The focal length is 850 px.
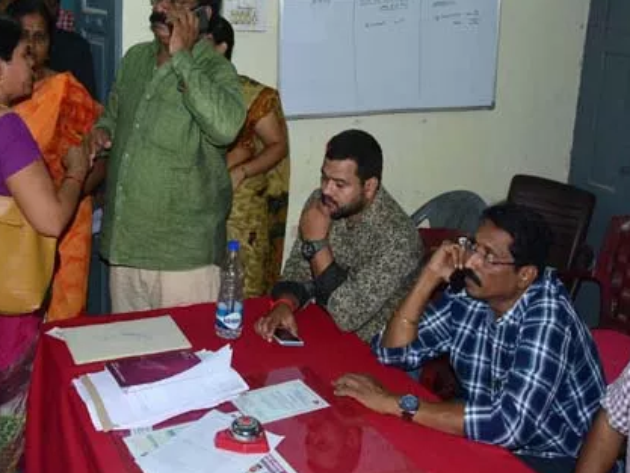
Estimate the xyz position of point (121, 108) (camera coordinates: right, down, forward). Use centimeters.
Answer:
(-72, -48, 309)

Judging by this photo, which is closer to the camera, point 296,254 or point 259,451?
point 259,451

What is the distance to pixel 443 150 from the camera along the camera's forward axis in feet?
16.3

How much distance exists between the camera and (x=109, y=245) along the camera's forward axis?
2.98 m

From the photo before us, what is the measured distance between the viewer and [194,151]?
112 inches

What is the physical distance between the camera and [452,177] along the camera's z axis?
5060mm

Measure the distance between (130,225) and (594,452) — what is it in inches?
64.4

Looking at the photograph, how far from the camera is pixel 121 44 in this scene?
392 cm

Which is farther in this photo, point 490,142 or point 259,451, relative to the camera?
point 490,142

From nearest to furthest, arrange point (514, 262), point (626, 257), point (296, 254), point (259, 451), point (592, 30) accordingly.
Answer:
point (259, 451) → point (514, 262) → point (296, 254) → point (626, 257) → point (592, 30)

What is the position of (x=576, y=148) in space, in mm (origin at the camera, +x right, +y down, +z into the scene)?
(1585, -534, 5266)

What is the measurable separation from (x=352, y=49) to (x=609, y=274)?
1706mm

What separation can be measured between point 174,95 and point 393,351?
114 centimetres

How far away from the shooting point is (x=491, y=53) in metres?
4.91

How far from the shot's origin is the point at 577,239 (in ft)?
13.4

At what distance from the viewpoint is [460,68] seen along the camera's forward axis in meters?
4.84

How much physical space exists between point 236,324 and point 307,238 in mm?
529

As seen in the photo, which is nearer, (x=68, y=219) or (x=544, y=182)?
(x=68, y=219)

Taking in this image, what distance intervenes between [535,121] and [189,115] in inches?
117

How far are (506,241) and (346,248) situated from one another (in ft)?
2.32

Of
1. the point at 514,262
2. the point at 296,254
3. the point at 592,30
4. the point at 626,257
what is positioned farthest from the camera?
the point at 592,30

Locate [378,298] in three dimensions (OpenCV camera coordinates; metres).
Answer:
(0.19, 0.19, 2.61)

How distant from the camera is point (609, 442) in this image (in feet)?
6.82
